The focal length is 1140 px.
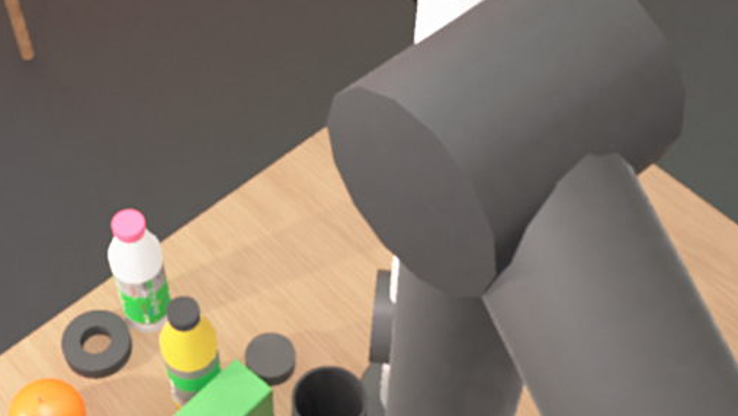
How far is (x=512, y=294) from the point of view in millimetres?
482

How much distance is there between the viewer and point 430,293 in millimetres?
577

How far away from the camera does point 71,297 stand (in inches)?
87.64

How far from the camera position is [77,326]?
1.155 m

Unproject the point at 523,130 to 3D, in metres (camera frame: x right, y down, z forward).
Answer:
(0.061, -0.031, 0.464)

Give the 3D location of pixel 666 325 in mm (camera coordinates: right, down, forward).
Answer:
(117, 46, 464)

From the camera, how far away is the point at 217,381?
3.501 ft

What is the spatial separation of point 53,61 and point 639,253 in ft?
7.559

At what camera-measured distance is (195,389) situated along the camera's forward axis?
1073mm

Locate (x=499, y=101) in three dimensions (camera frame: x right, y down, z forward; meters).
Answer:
(0.052, -0.043, 0.464)

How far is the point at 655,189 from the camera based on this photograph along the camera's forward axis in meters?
1.308

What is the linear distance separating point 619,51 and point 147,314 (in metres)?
0.756

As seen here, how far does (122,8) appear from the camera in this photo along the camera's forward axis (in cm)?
269.5

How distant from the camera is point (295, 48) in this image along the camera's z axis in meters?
2.634

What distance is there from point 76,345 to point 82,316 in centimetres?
3.4
